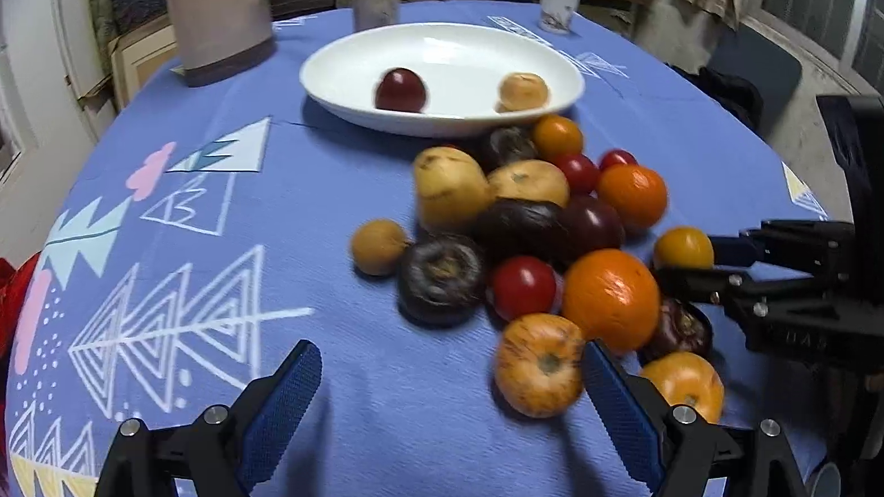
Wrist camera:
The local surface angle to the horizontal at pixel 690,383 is 8 deg.
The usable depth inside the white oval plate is 1.3 in.
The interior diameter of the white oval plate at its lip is 9.7 in.
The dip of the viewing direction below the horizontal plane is 51 deg.
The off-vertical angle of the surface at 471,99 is 89 deg.
